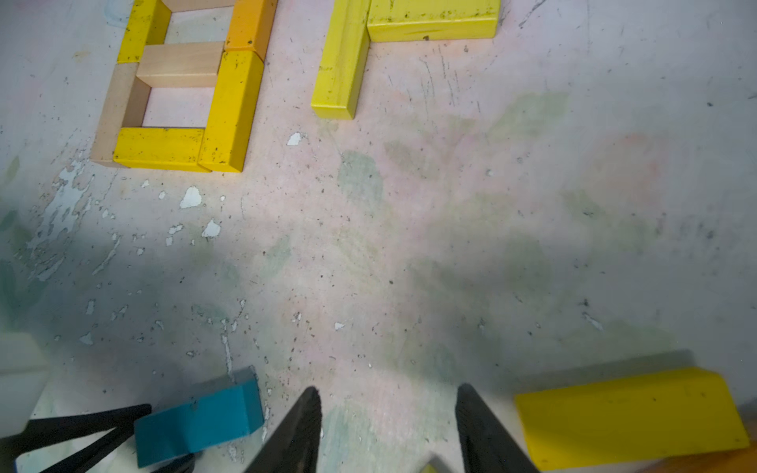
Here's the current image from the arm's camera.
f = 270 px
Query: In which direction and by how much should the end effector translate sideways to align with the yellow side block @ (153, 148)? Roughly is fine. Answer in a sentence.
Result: To line the gripper up with the yellow side block @ (153, 148), it needs to move 19 centimeters to the left.
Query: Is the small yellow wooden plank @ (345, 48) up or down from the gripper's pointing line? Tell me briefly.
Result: Go up.
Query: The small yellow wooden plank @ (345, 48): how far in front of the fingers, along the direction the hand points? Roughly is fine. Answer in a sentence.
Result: In the pointing direction, the distance still to close between the jaws and the small yellow wooden plank @ (345, 48) is 17 centimeters.
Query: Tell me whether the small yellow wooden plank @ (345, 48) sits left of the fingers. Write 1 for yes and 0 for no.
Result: 1
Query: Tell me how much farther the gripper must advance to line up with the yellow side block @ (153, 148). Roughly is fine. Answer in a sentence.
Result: Ignoring sideways offset, the yellow side block @ (153, 148) is ahead of the fingertips along the gripper's pointing direction by 17 centimeters.
